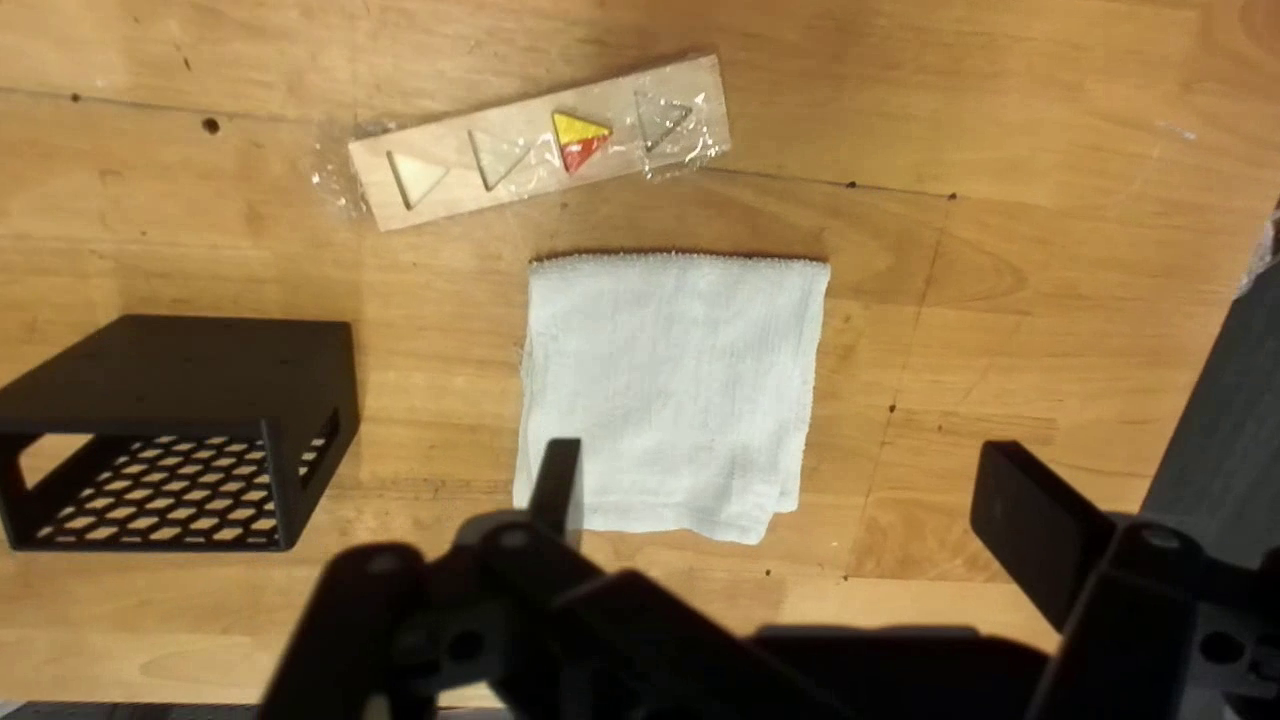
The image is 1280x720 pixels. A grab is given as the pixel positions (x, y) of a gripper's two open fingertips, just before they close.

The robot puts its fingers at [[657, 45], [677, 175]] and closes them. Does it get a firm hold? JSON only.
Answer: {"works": false, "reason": "off_balance"}

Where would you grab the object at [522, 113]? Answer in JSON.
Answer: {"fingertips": [[527, 77], [562, 205]]}

